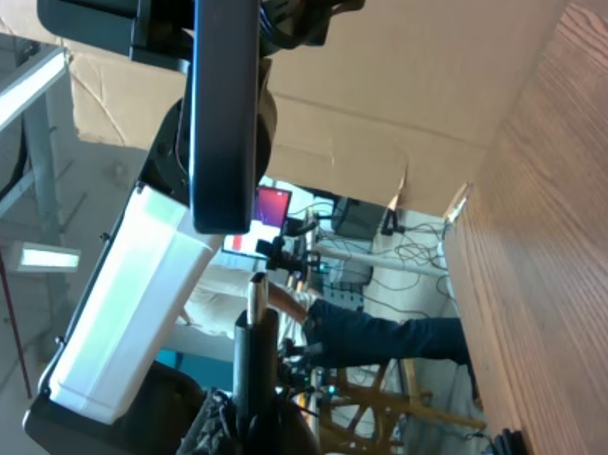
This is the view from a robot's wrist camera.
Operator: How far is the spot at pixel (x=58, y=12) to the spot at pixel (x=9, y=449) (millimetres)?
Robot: approximately 5219 millimetres
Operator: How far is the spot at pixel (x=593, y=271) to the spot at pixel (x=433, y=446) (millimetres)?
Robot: approximately 2604 millimetres
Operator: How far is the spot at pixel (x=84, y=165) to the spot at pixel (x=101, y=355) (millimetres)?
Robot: approximately 5011 millimetres
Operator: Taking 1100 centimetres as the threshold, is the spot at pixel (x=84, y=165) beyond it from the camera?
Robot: no
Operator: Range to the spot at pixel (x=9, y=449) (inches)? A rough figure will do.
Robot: approximately 167 inches
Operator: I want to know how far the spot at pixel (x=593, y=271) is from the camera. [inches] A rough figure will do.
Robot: approximately 20 inches
